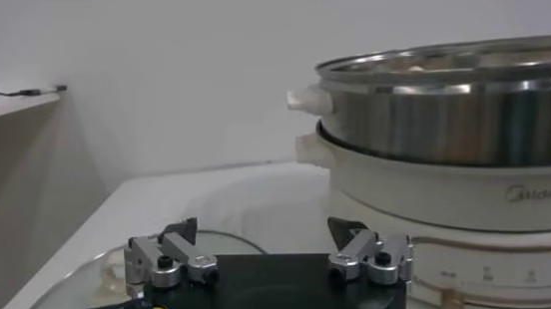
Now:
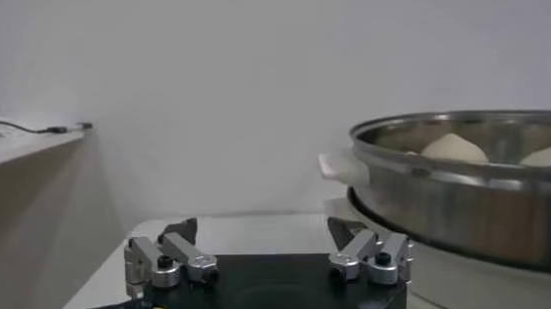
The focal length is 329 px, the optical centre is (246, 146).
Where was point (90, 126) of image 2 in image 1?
[64, 88]
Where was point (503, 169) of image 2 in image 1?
[456, 74]
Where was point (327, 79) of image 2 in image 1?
[301, 27]
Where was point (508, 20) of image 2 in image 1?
out of view
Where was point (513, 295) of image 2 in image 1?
[464, 196]
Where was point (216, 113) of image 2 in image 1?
[191, 67]
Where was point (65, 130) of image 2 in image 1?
[38, 92]
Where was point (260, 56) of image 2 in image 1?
[232, 6]
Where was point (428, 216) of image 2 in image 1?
[389, 132]
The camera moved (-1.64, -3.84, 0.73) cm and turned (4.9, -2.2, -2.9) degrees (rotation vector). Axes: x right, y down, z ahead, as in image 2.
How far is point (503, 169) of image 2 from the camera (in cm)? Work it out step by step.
In image 1: (456, 74)
Lens distortion: small
With the camera's turn undone = (456, 74) rotated by (-4.9, 2.2, 2.9) degrees = (474, 113)
Disparity in y = 113 - 169 = -56 px
Pixels from centre = 113 - 146 = -33 px
Depth = (focal length × move down - pixels from centre × move ahead) / disparity = (329 × (-3.84) - (-33) × 0.73) / (-56) = (-1263.36 - (-24.09)) / (-56) = -1239.27 / (-56) = 22.1 cm
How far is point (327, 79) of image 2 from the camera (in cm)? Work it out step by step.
In image 1: (301, 27)
Lens distortion: small
With the camera's turn undone = (301, 27) rotated by (-4.9, 2.2, 2.9) degrees = (318, 60)
Disparity in y = 60 - 79 = -19 px
Pixels from centre = 60 - 146 = -86 px
Depth = (focal length × move down - pixels from centre × move ahead) / disparity = (329 × (-3.84) - (-86) × 0.73) / (-19) = (-1263.36 - (-62.78)) / (-19) = -1200.58 / (-19) = 63.2 cm
